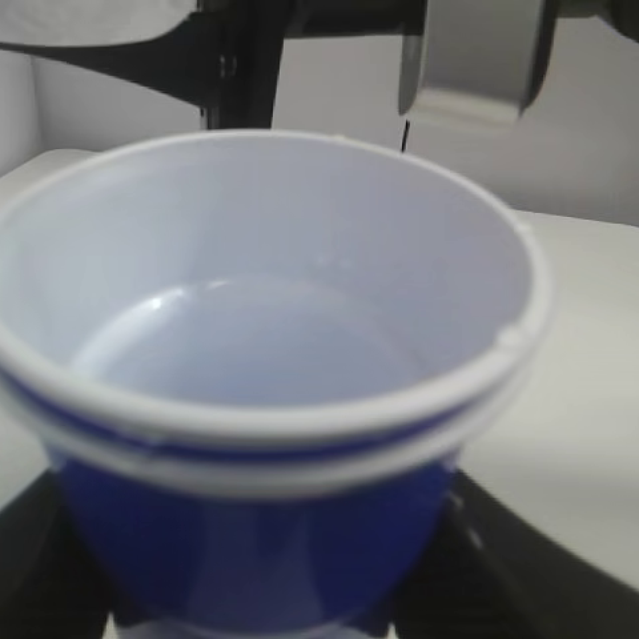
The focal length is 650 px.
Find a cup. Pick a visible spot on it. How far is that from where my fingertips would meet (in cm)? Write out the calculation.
Where the fingertips would meet: at (249, 470), depth ~ 12.0 cm
Cup: at (253, 336), depth ~ 12.1 cm
Forward = object depth - fingertip depth = 12.1 - 12.0 = 0.1 cm
Right of the fingertips ~ 0.1 cm
Down from the fingertips ~ -2.5 cm
Distance = sqrt(forward**2 + right**2 + down**2) = sqrt(0.1**2 + 0.1**2 + (-2.5)**2) = 2.5 cm
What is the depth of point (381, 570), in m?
0.081
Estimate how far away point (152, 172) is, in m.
0.109
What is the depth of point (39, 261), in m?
0.096
